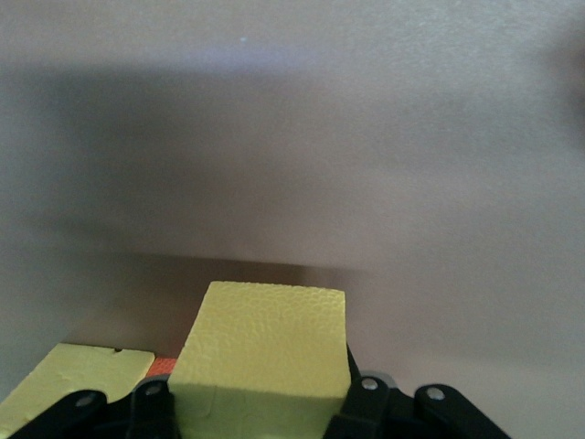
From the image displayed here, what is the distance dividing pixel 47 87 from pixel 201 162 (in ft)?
0.25

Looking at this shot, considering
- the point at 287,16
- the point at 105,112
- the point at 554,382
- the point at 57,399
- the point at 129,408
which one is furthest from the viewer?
the point at 554,382

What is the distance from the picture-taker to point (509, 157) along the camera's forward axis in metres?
0.16

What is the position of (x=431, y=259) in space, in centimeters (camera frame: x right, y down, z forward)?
(7.0, 1.9, 17.9)

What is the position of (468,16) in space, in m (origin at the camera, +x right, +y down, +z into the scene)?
(0.067, -0.079, 0.135)

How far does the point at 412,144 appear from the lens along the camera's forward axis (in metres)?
0.16

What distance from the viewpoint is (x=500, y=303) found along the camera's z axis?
187 mm

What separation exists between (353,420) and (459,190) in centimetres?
11.6

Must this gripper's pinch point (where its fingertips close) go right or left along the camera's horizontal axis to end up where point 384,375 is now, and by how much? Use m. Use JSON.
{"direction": "right", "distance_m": 0.063}

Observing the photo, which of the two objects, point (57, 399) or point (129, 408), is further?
point (57, 399)

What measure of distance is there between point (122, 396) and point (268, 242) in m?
0.12

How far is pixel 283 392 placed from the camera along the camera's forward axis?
0.10 metres

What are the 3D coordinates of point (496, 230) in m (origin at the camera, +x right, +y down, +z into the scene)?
(0.098, 0.005, 0.170)

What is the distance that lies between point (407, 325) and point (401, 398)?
8.8 cm

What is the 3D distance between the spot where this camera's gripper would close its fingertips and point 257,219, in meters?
0.06

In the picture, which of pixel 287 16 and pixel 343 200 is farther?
pixel 343 200

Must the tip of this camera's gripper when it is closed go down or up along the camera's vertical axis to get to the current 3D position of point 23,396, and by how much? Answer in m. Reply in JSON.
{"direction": "down", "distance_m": 0.032}

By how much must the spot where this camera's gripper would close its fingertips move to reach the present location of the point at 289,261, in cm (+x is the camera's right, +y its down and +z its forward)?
(0.8, -3.9, 2.1)

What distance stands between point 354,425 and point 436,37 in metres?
0.14

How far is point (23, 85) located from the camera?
6.26 inches

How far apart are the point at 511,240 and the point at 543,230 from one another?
15mm

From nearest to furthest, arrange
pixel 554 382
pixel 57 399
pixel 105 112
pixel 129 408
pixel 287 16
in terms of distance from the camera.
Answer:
pixel 129 408
pixel 287 16
pixel 105 112
pixel 57 399
pixel 554 382

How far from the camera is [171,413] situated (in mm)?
96

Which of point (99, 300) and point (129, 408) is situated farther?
point (99, 300)

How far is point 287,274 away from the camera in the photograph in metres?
0.19

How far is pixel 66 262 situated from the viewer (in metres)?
0.20

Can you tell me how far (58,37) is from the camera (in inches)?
5.88
